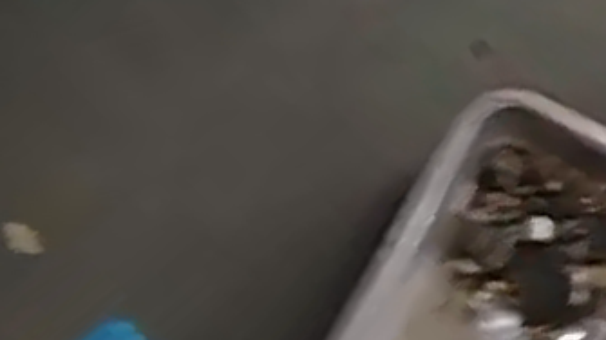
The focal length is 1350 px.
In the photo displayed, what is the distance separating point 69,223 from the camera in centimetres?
97.0

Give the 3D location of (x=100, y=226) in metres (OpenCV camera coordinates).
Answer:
(-0.141, 0.040, 0.954)

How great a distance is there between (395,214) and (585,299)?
0.136 meters

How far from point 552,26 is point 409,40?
4.06 inches

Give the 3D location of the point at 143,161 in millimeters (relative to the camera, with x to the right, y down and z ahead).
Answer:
(-112, -5, 964)

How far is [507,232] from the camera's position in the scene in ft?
2.992

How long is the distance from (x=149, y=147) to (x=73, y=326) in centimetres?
13.7

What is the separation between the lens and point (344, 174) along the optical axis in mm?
933

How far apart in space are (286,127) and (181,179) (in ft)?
0.269

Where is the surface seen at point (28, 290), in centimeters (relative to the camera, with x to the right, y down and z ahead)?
(-19.1, 8.4, 95.3)

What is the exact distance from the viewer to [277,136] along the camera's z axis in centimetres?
95.1

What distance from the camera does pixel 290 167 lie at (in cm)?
93.8

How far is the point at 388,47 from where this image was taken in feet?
3.163

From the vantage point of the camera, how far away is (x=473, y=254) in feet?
2.993

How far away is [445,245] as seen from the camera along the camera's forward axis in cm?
91.1

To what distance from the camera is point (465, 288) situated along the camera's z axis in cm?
90.7

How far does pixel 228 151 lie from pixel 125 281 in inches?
4.56

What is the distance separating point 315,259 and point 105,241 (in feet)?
0.494
